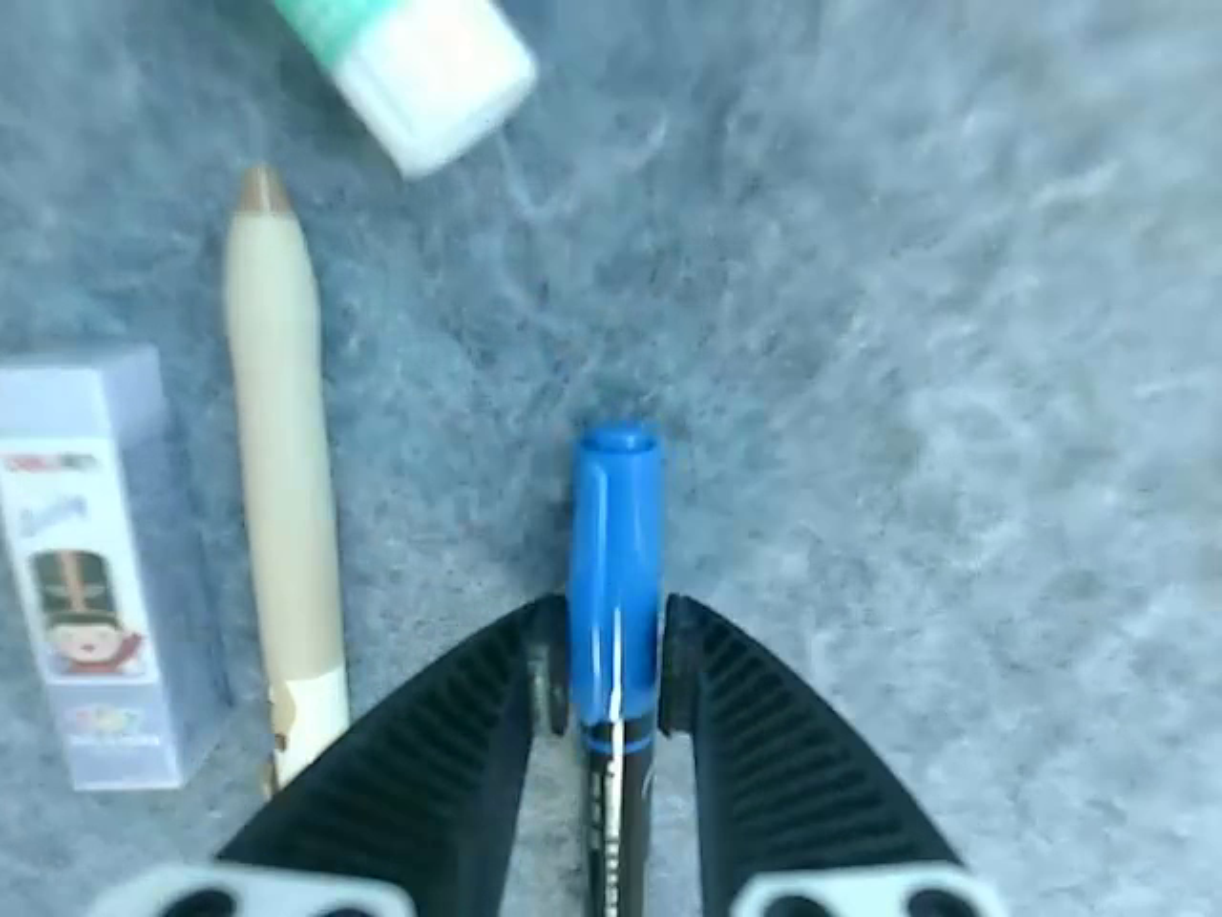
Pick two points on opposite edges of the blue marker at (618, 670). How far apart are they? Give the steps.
True size ≈ 1.1 cm
Edge pixels: (571, 669), (655, 671)
Size in pixels = sqrt((655 - 571)^2 + (671 - 669)^2) = 84 px
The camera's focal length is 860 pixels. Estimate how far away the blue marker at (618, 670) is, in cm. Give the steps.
Distance = focal length * true size / size in pixels = 860 * 1.1 / 84 = 11.3 cm
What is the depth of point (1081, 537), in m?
0.13
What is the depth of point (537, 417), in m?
0.12
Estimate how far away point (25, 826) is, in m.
0.14
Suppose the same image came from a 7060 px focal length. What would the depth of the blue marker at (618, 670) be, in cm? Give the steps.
Distance = focal length * true size / size in pixels = 7060 * 1.1 / 84 = 92.5 cm
